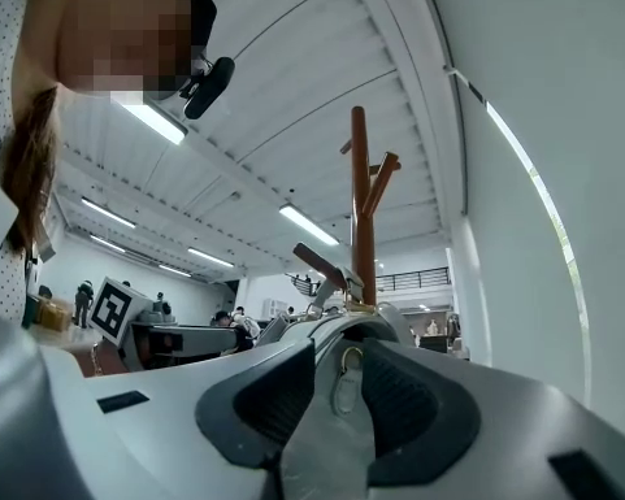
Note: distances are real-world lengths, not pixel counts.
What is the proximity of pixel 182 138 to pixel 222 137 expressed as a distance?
0.50 metres

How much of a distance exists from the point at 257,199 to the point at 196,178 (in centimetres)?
91.0

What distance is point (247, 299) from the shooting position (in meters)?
4.57

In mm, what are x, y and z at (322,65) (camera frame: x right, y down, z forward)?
(37, -1342, 1105)

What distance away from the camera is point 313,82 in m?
1.24

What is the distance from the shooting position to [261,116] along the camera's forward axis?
1557mm

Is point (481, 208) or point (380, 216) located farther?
point (380, 216)

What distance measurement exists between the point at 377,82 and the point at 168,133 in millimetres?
1724

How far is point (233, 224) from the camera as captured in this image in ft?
11.42

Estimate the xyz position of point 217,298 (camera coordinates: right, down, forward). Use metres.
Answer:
(-2.833, 1.427, 5.593)

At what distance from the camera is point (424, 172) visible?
1.90 meters

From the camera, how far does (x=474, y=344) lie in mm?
1425

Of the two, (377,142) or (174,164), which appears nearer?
(377,142)

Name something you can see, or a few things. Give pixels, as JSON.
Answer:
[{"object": "small metal ring", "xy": [344, 355]}]

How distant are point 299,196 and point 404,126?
5.133 feet

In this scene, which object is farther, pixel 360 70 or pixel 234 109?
pixel 234 109

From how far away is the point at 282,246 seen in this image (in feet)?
13.67

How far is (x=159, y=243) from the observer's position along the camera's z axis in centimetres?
429.7
